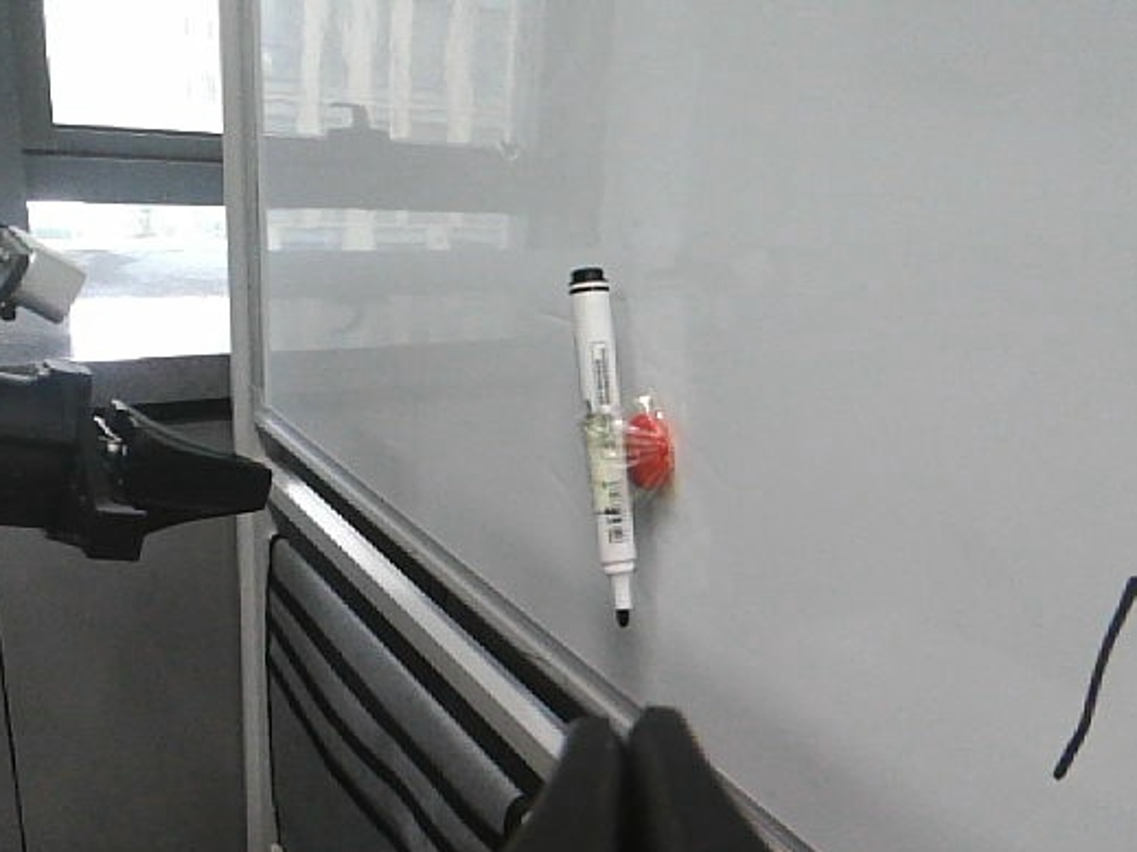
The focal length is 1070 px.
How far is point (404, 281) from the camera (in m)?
0.580
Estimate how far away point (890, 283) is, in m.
0.300
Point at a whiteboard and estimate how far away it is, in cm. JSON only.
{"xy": [965, 272], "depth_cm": 27.9}
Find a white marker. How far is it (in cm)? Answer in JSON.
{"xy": [594, 344], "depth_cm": 39.6}
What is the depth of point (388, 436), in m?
0.629
